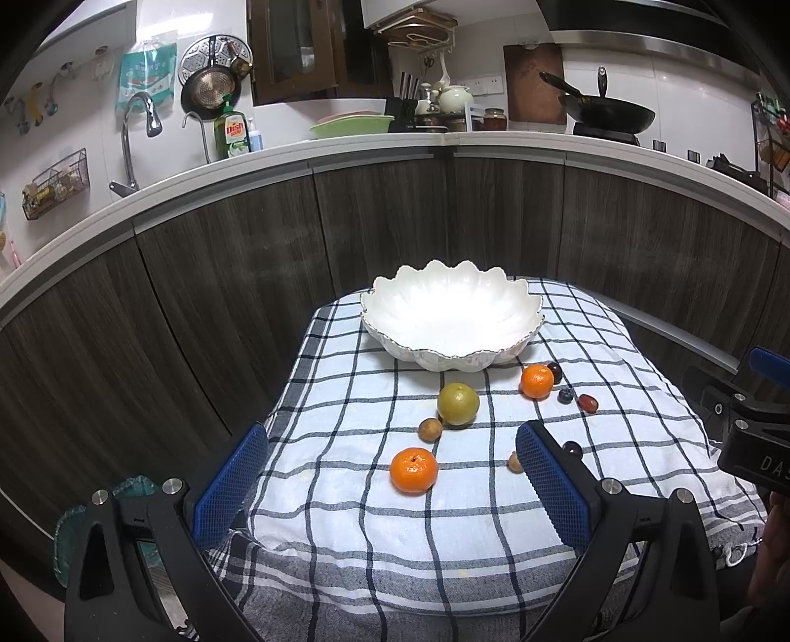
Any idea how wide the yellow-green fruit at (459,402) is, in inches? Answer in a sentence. The yellow-green fruit at (459,402) measures 1.8 in across.
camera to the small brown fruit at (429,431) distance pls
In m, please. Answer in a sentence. The small brown fruit at (429,431) lies at roughly 0.310 m from the camera.
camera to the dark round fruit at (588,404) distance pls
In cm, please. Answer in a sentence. The z-distance from the camera to the dark round fruit at (588,404) is 31.0 cm.
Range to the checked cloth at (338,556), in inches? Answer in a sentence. The estimated depth of the checked cloth at (338,556) from the camera is 8.4 in.
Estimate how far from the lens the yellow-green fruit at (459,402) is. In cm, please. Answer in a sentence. From where the picture was taken, the yellow-green fruit at (459,402) is about 31.3 cm away.
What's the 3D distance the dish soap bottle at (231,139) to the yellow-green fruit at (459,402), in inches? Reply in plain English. Straight-line distance, the dish soap bottle at (231,139) to the yellow-green fruit at (459,402): 40.1 in.
